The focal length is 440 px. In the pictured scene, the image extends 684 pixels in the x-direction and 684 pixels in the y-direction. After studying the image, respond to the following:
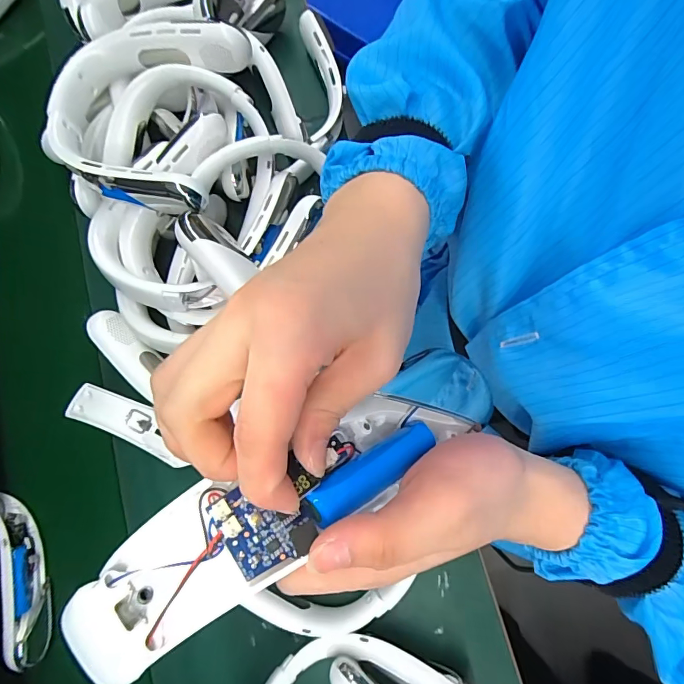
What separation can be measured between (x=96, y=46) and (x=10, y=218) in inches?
13.67

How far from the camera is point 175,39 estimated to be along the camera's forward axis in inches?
18.86

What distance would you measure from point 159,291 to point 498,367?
0.337 m

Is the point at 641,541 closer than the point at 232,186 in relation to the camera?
Yes

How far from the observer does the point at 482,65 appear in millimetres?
242

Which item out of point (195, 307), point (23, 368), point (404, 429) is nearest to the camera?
point (404, 429)

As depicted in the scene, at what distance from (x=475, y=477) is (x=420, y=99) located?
6.93 inches

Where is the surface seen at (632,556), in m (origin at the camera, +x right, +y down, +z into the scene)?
(0.122, 0.090, 0.183)

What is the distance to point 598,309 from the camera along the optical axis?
0.615 ft

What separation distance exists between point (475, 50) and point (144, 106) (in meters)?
0.405

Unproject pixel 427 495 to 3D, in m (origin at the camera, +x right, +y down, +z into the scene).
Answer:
(0.031, 0.056, 0.160)

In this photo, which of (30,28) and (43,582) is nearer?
(43,582)

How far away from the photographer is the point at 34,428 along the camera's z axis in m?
0.662

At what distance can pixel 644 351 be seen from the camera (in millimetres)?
171

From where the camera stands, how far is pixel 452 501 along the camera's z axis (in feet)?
0.515

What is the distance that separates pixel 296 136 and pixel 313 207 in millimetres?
184

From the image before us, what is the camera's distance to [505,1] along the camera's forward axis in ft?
0.750

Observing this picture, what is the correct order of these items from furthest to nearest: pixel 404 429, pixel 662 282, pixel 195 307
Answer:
pixel 195 307, pixel 404 429, pixel 662 282

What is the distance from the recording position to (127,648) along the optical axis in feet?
0.543

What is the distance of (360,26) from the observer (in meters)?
1.049

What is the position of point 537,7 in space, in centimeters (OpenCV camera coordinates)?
(10.5, -18.0, 23.4)

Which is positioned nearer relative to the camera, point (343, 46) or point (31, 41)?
point (31, 41)

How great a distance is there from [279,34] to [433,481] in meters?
0.730
